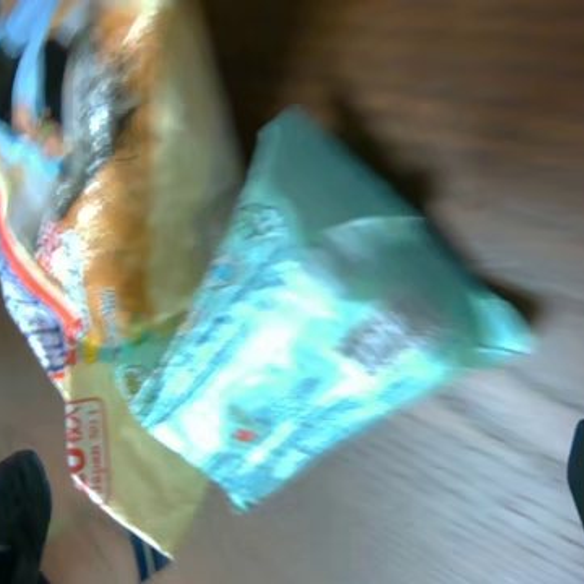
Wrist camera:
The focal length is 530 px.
**Roughly where is the teal packet relative to the camera, in inches? Use x right, y down, z forward for the axes and give x, y, z.**
(0.5, 0.3, 4.9)

